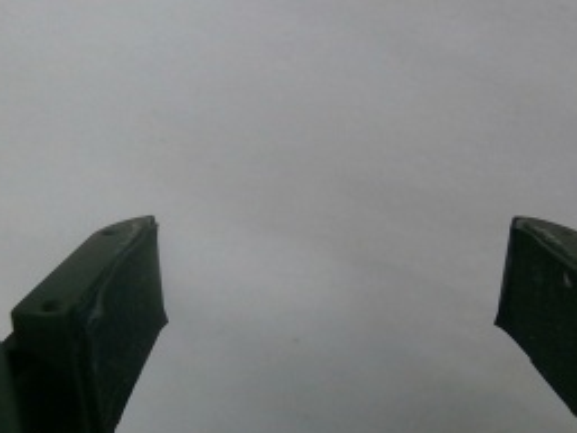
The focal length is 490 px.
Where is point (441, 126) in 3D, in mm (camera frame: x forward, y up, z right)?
(150, 28, 47)

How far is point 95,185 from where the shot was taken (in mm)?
156

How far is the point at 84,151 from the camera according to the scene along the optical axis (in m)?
0.157

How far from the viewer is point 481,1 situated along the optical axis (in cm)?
15.4

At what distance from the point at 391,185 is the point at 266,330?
5.8 cm

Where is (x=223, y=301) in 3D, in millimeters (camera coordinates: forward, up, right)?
(147, -26, -19)

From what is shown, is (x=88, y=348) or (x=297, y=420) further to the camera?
(x=297, y=420)

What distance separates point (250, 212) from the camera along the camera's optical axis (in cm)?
15.0

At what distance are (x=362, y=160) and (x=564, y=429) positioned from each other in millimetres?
98

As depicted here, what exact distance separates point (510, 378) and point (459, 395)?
0.052ft

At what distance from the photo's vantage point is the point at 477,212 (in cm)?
14.5

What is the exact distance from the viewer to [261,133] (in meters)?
0.154

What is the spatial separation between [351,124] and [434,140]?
26mm

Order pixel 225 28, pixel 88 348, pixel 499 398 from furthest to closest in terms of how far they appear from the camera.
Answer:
1. pixel 225 28
2. pixel 499 398
3. pixel 88 348

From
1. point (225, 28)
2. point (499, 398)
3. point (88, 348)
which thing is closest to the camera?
point (88, 348)

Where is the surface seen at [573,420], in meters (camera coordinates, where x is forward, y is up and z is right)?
(0.134, -0.058, 0.082)

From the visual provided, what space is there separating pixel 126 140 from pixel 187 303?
2.19 inches

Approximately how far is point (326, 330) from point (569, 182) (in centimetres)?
8.6

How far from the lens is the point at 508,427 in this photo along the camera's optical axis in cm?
13.5

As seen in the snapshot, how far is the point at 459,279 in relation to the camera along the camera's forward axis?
5.60 inches

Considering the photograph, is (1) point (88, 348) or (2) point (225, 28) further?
(2) point (225, 28)

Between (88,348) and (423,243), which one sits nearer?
(88,348)

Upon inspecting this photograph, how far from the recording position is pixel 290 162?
152 mm
